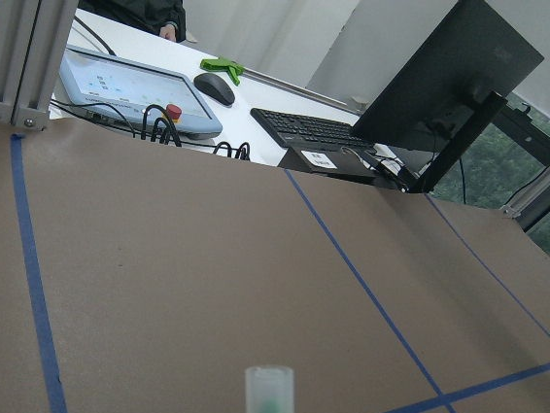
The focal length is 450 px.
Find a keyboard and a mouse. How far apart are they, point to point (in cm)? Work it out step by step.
Keyboard: pixel (293, 130), depth ≈ 113.3 cm
Mouse: pixel (207, 83), depth ≈ 106.7 cm
Difference in the image plane ≈ 23.4 cm
Depth difference = 113.3 - 106.7 = 6.6 cm
Total distance = √(difference in the image plane² + depth difference²) = √(23.4² + 6.6²) = 24.3 cm
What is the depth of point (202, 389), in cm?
35.4
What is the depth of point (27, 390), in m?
0.289
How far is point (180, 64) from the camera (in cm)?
113.4
